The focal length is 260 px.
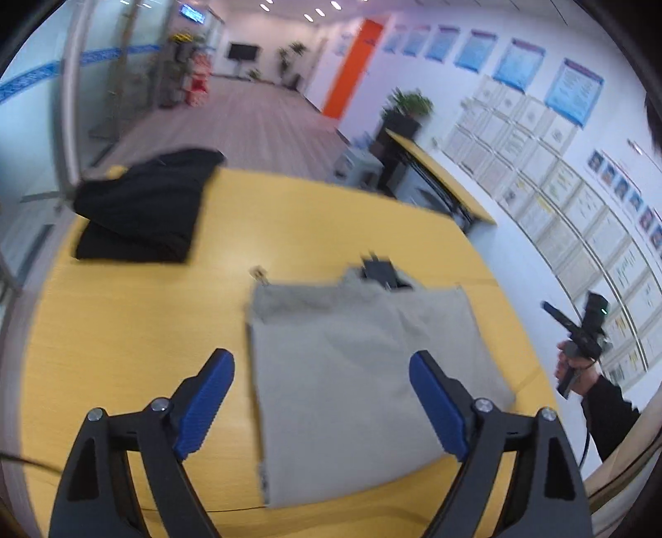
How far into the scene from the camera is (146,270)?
1.285ft

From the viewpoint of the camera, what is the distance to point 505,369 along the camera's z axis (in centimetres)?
56.1

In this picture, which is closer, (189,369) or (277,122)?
(189,369)

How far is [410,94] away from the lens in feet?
6.621

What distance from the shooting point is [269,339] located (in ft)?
1.258

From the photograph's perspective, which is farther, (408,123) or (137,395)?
(408,123)

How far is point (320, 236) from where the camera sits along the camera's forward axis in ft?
2.050

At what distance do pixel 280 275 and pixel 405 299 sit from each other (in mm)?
266

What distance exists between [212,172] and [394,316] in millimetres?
577

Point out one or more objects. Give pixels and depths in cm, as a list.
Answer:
- potted plant [408,104]: 206.5 cm
- grey garment [364,373]: 40.2 cm
- folded black garment [145,207]: 36.9 cm
- yellow table [137,331]: 31.9 cm

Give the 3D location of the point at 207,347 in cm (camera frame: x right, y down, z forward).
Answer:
(-17.5, 9.9, 35.4)

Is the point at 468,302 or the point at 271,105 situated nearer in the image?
the point at 468,302

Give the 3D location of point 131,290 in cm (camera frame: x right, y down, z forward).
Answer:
(-33.4, 1.5, 35.6)

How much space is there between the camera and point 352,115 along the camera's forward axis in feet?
12.046

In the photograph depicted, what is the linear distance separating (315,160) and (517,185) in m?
2.279

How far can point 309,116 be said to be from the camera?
4.296 metres

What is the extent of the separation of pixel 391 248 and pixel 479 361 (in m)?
0.392

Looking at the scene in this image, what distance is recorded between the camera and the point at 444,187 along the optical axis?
1754 mm
